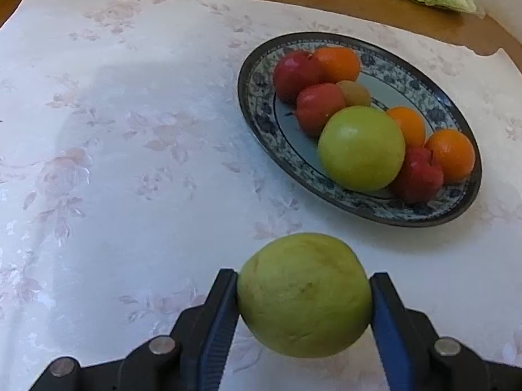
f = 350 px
The green apple at column 360, row 144 — how wide is it in reality?
[A] 17 millimeters
[B] 28 millimeters
[C] 44 millimeters
C
What is the depth value of the blue patterned plate?
[A] 272 millimeters
[B] 567 millimeters
A
The green apple at column 360, row 144 is how far from the camera?
[A] 239 millimeters
[B] 170 millimeters
[C] 87 millimeters
[D] 121 millimeters
B
How far back from the lens is the white flowered cloth?
[A] 264 millimeters
[B] 156 millimeters
B
